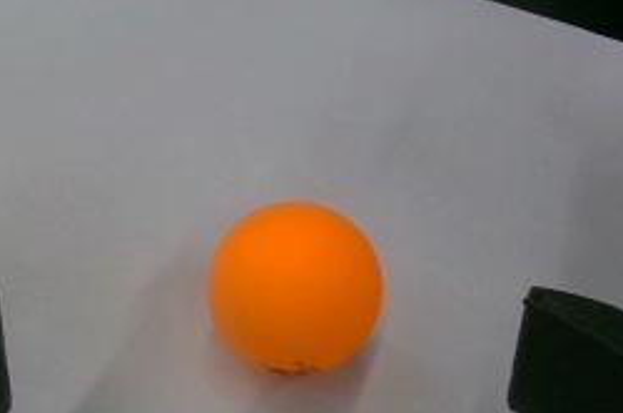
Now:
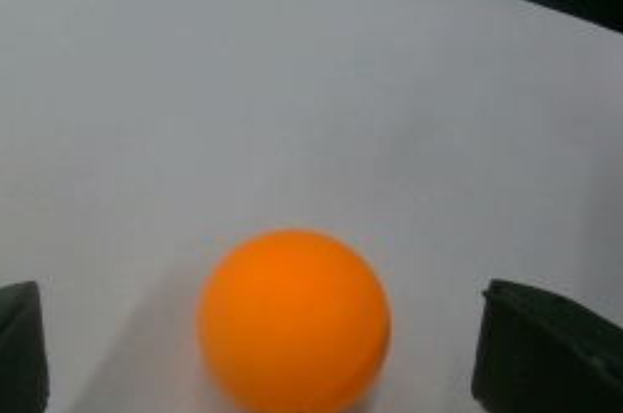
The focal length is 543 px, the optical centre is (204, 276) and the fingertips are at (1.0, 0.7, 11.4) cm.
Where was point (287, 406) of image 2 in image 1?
[289, 358]
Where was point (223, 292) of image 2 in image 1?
[230, 259]
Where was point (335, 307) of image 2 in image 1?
[331, 267]
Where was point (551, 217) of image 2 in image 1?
[540, 204]
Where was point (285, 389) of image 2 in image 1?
[287, 341]
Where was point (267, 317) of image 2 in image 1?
[271, 276]
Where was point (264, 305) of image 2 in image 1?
[268, 266]
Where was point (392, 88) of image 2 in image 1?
[388, 87]
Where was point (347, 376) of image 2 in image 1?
[344, 333]
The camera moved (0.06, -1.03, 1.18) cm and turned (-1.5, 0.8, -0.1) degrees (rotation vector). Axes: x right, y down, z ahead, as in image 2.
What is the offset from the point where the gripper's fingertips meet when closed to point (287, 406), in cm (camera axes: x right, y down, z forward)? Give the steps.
Match in image 1: (289, 358)
Lens distortion: small
With the camera's turn undone = (289, 358) rotated by (1.5, -0.8, 0.1) degrees = (281, 343)
Parallax in y = 343 - 406 = -63 px
Pixels from centre = 343 - 276 = 67 px
Depth = (focal length * move down - pixels from centre * move ahead) / parallax = (543 * (-1.03) - 67 * 1.18) / (-63) = (-559.29 - 79.06) / (-63) = -638.35 / (-63) = 10.1 cm
Right of the camera = (x - centre x) * depth / focal length = (287 - 204) * 10.1 / 543 = 1.5 cm
Down from the camera = (y - centre y) * depth / focal length = (406 - 276) * 10.1 / 543 = 2.4 cm
Offset = (right, down, depth) - fingertips = (1.5, 2.4, 10.1) - (1.0, 0.7, 11.4) = (0.5, 1.7, -1.3) cm
Between the fingers? maybe
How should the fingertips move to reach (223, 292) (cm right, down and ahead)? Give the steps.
Match in image 1: (230, 259)
Lens distortion: small
With the camera's turn undone = (230, 259) rotated by (1.5, -0.8, 0.1) degrees = (222, 245)
Parallax in y = 245 - 292 = -47 px
Pixels from centre = 245 - 276 = -31 px
Depth = (focal length * move down - pixels from centre * move ahead) / parallax = (543 * (-1.03) - (-31) * 1.18) / (-47) = (-559.29 - (-36.58)) / (-47) = -522.71 / (-47) = 11.1 cm
Right of the camera = (x - centre x) * depth / focal length = (223 - 204) * 11.1 / 543 = 0.4 cm
Down from the camera = (y - centre y) * depth / focal length = (292 - 276) * 11.1 / 543 = 0.3 cm
Offset = (right, down, depth) - fingertips = (0.4, 0.3, 11.1) - (1.0, 0.7, 11.4) = (-0.6, -0.4, -0.3) cm
Between the fingers? yes
